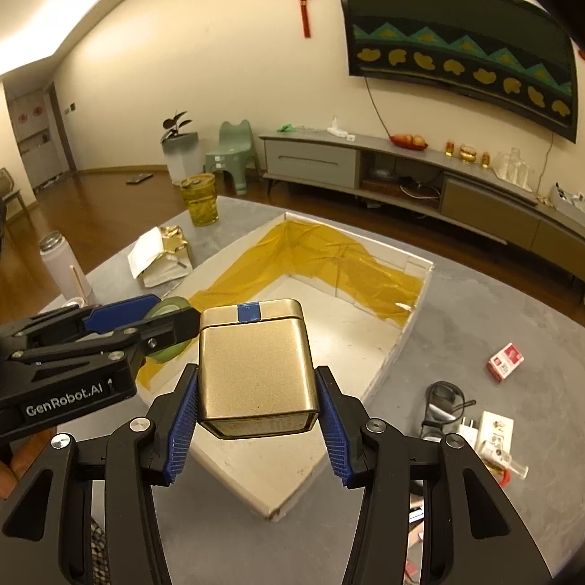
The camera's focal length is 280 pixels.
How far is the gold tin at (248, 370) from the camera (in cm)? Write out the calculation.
Real size ≈ 4.3 cm
Endpoints: (198, 377), (313, 363)
Size in pixels = √((313 − 198)² + (377 − 363)²) = 116 px
Distance from the camera = focal length × real size / size in pixels = 280 × 4.3 / 116 = 10.4 cm
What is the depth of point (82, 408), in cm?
8.0
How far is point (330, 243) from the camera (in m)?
0.348
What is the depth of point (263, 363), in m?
0.099
